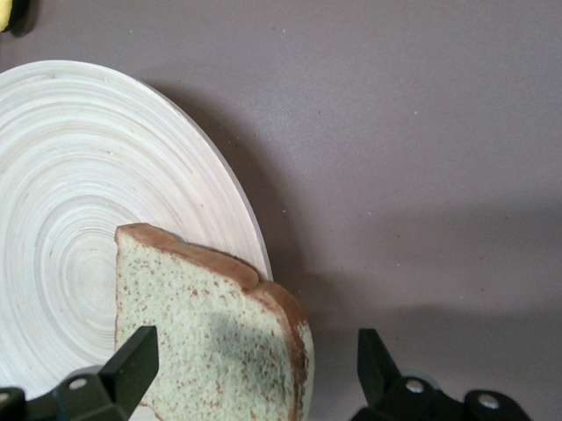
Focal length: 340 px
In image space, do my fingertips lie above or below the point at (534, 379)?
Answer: Above
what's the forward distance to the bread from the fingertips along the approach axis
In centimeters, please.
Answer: 0.9 centimetres
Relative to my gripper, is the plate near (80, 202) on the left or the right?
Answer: Left
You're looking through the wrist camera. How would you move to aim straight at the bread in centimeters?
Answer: 2.6 centimetres left; 0.9 centimetres down
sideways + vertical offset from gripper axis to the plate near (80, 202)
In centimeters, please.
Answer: 12.8 centimetres left; 5.8 centimetres up
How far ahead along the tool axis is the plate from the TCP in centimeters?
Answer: 7.7 centimetres
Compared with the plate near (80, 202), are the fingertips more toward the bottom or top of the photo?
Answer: Bottom
